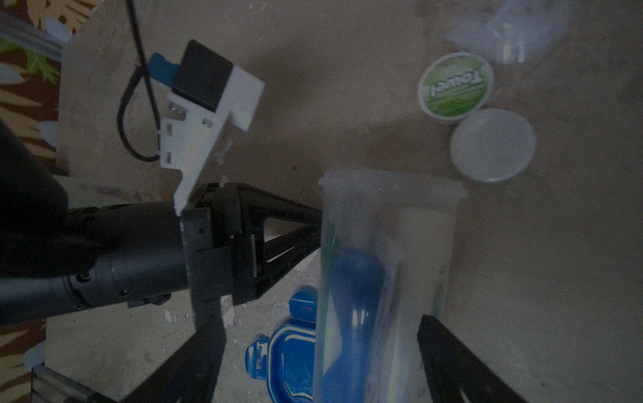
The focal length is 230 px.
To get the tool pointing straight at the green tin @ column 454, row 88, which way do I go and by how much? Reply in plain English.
Aligning the claw with the green tin @ column 454, row 88 in the gripper's own frame takes 3.7 in to the right and 3.3 in up.
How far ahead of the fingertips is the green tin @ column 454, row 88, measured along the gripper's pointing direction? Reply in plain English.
Depth-wise, along the approach, the green tin @ column 454, row 88 lies in front of the fingers by 4.5 in.
